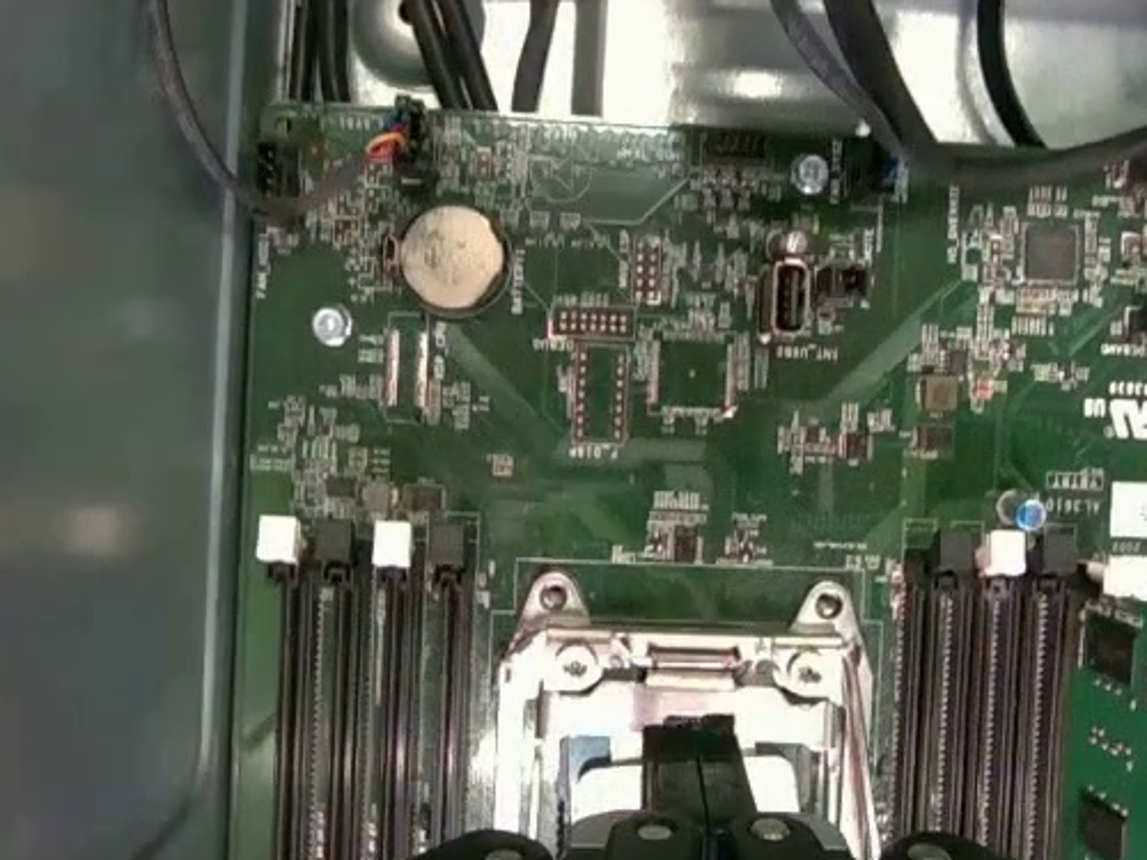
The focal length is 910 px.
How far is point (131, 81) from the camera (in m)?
0.137
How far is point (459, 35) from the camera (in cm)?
19.1
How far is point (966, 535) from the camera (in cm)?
17.0
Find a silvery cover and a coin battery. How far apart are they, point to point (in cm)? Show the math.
Silvery cover: pixel (682, 666), depth ≈ 17.9 cm
Coin battery: pixel (455, 255), depth ≈ 17.6 cm
Gap in the image plane ≈ 9.1 cm
Depth gap = 17.9 - 17.6 = 0.3 cm
Total distance = sqrt(gap in the image plane^2 + depth gap^2) = sqrt(9.1^2 + 0.3^2) = 9.1 cm
